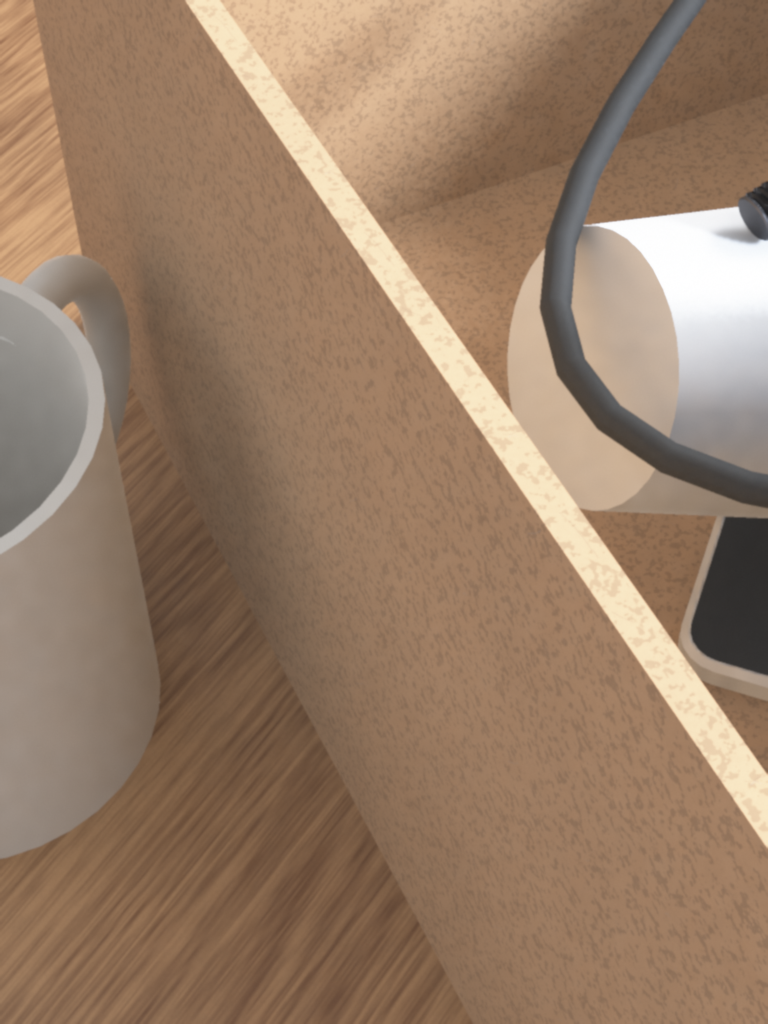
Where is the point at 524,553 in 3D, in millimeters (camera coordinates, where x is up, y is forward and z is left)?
(-5, 228, -18)

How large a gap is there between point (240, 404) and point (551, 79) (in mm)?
180

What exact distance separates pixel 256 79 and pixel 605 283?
0.308 feet

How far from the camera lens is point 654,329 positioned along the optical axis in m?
0.33

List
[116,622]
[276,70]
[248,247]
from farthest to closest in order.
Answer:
[276,70], [116,622], [248,247]

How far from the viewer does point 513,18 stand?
0.46 m

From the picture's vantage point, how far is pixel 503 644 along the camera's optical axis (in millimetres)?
250

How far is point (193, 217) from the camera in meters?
0.33

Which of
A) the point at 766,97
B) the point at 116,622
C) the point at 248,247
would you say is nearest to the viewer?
the point at 248,247

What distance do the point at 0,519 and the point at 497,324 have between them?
0.14 m

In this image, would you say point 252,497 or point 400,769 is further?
point 252,497

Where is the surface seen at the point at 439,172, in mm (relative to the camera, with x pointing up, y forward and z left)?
(93, 491, -15)

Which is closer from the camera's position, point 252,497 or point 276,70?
point 252,497

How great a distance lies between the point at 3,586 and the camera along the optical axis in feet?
1.03

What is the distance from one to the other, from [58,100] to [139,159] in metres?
0.07

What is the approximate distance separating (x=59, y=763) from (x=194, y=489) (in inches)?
3.58

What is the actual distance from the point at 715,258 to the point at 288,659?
132mm

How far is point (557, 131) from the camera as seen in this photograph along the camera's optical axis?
1.642ft

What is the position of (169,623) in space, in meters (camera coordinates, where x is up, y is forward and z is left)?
(-0.026, 0.416, 0.050)

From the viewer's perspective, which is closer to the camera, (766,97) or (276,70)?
(276,70)

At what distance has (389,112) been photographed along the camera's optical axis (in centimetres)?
46.7

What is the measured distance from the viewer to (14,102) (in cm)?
53.5

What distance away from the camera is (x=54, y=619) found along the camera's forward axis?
0.33 meters
